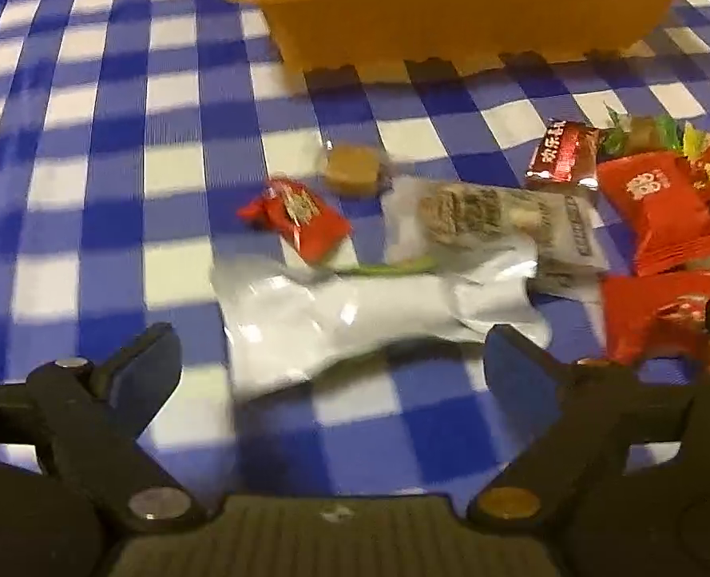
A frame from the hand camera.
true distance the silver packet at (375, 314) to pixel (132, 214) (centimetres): 11.5
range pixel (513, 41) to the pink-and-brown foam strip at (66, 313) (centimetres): No pink-and-brown foam strip in view
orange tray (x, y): (455, 2)
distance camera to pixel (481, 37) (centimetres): 29.0
